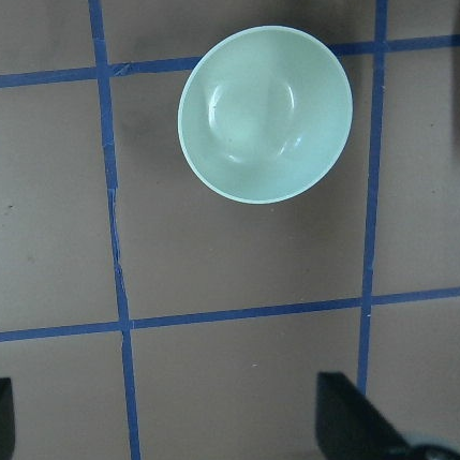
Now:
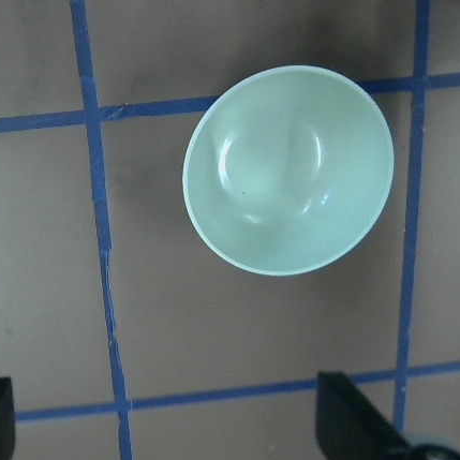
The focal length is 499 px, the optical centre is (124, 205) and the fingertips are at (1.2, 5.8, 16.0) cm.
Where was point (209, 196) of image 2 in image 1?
[200, 141]
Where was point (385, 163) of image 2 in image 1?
[345, 110]
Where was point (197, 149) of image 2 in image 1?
[189, 100]
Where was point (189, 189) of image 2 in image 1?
[183, 134]
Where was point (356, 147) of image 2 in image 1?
[322, 98]
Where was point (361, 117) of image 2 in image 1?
[326, 71]
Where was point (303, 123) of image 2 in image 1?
[279, 79]
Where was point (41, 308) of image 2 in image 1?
[57, 238]
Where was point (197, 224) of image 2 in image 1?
[191, 161]
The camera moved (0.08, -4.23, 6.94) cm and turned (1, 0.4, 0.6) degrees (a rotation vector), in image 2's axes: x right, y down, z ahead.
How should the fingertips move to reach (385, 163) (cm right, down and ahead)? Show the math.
Match in image 1: (345, 110)
Lens distortion: small
Corrected for the turn = (345, 110) rotated by (-1, -0.4, -0.6) degrees = (339, 117)
Shift in x = 339 - 385 = -46 px
Pixels from centre = 339 - 124 = 215 px
Depth = (focal length · move right - pixels from centre · move ahead) / shift = (499 · 0.08 - 215 · 6.94) / (-46) = (39.92 - 1492.1) / (-46) = -1452.18 / (-46) = 31.6 cm
Right of the camera = (x - centre x) · depth / focal length = (385 - 124) · 31.6 / 499 = 16.5 cm
Down from the camera = (y - centre y) · depth / focal length = (163 - 205) · 31.6 / 499 = -2.7 cm
Offset = (right, down, depth) - fingertips = (16.5, -2.7, 31.6) - (1.2, 5.8, 16.0) = (15.3, -8.5, 15.6) cm
Between the fingers? no
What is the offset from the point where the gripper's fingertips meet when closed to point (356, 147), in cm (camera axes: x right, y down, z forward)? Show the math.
Match in image 1: (322, 98)
Lens distortion: small
Corrected for the turn = (322, 98) rotated by (-1, -0.4, -0.6) degrees = (316, 105)
Shift in y = 105 - 147 = -42 px
Pixels from centre = 105 - 205 = -100 px
Depth = (focal length · move down - pixels from centre · move ahead) / shift = (499 · (-4.23) - (-100) · 6.94) / (-42) = (-2110.77 - (-694)) / (-42) = -1416.77 / (-42) = 33.7 cm
Right of the camera = (x - centre x) · depth / focal length = (356 - 124) · 33.7 / 499 = 15.7 cm
Down from the camera = (y - centre y) · depth / focal length = (147 - 205) · 33.7 / 499 = -3.9 cm
Offset = (right, down, depth) - fingertips = (15.7, -3.9, 33.7) - (1.2, 5.8, 16.0) = (14.5, -9.7, 17.7) cm
Between the fingers? no
